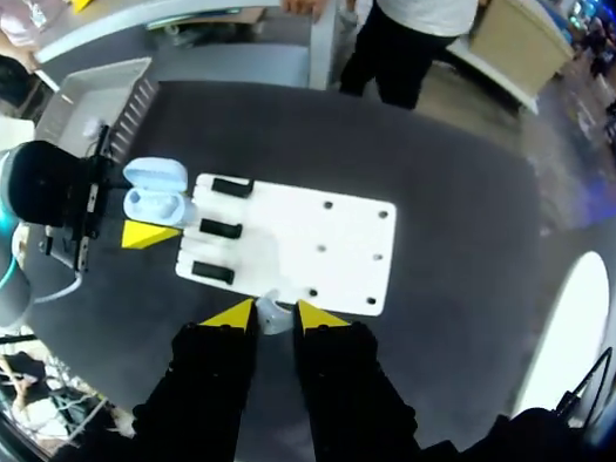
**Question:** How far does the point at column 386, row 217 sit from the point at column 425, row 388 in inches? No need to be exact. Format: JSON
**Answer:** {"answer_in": 11}

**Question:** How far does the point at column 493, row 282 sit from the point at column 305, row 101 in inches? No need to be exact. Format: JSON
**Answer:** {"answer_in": 17}

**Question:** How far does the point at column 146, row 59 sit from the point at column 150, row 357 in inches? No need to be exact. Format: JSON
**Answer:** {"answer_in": 21}

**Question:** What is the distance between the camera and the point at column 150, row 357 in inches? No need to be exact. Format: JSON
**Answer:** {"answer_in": 12}

